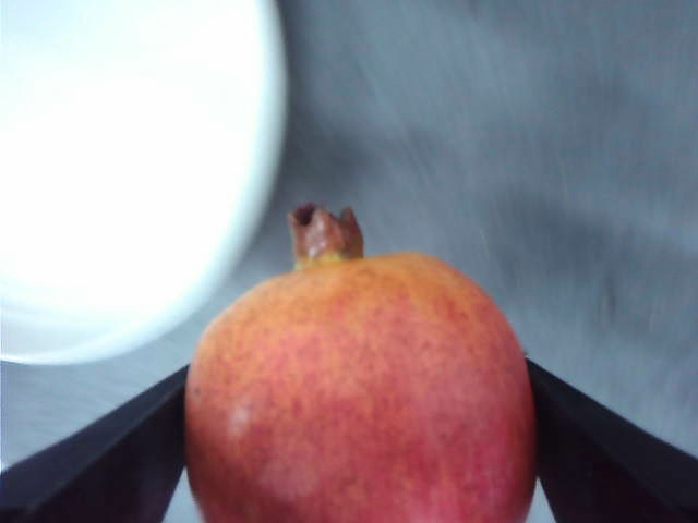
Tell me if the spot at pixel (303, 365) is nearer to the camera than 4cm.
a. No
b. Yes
a
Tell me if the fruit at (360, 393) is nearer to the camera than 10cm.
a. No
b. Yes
b
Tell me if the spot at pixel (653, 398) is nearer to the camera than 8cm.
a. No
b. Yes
a
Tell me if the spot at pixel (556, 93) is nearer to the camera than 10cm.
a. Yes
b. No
b
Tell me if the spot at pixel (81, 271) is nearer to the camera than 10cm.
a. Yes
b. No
b
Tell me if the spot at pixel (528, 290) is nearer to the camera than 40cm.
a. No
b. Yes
b
